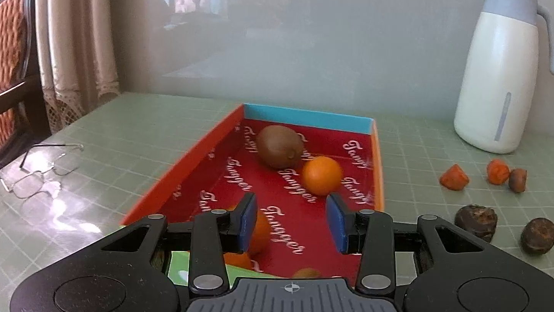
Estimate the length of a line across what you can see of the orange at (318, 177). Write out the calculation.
True size: about 4.1 cm
Edge pixels: (304, 186), (339, 165)
Apparent size = sqrt((339 - 304)^2 + (186 - 165)^2) = 41 px
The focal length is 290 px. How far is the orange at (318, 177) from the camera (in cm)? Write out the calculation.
Distance = focal length * true size / apparent size = 290 * 4.1 / 41 = 29.0 cm
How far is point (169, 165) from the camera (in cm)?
32.1
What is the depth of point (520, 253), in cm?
19.3
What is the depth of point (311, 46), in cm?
49.7
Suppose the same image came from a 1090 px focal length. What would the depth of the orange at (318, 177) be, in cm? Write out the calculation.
Distance = focal length * true size / apparent size = 1090 * 4.1 / 41 = 109.0 cm
